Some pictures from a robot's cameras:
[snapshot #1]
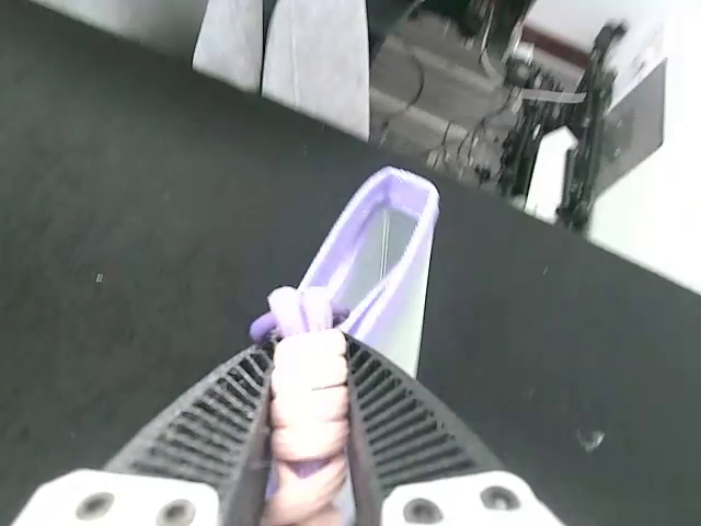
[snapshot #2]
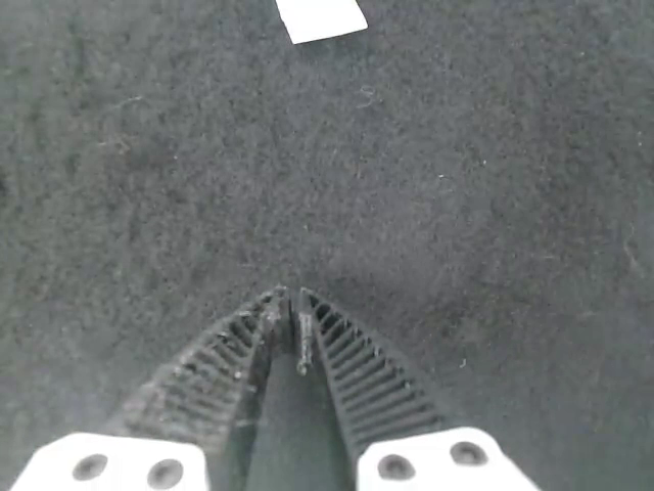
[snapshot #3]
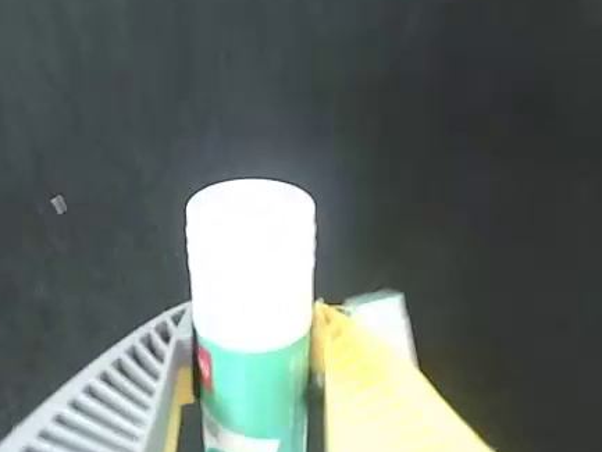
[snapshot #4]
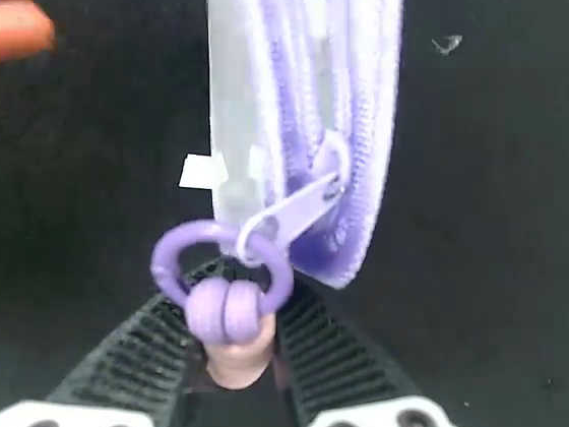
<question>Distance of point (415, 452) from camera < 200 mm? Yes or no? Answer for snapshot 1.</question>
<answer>yes</answer>
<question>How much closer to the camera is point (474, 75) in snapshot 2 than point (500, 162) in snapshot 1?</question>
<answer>986 mm</answer>
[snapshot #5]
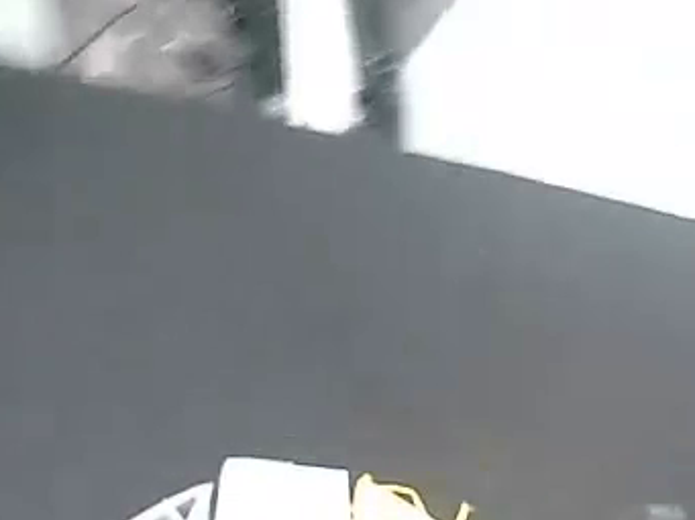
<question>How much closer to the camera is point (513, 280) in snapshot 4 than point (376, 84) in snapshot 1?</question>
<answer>862 mm</answer>
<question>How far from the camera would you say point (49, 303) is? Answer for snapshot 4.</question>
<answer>roughly 264 mm</answer>
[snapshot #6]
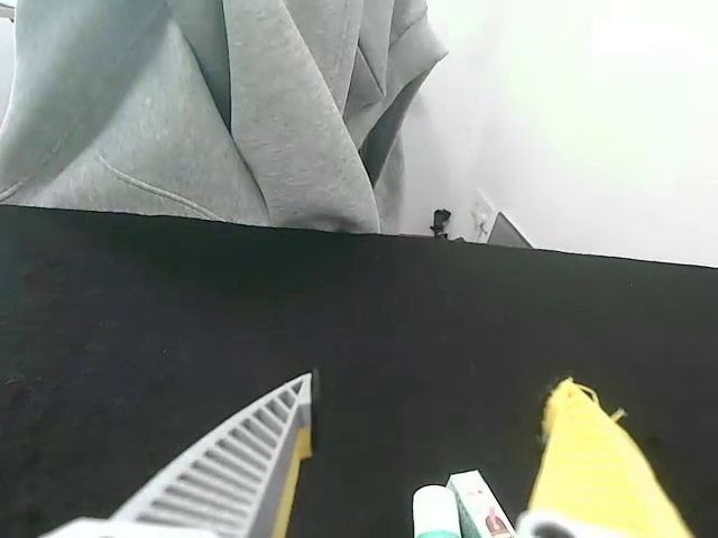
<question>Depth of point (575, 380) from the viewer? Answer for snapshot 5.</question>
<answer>roughly 441 mm</answer>
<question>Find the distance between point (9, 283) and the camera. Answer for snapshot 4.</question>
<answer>roughly 259 mm</answer>
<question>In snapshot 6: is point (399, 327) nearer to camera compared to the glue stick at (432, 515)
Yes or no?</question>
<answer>no</answer>
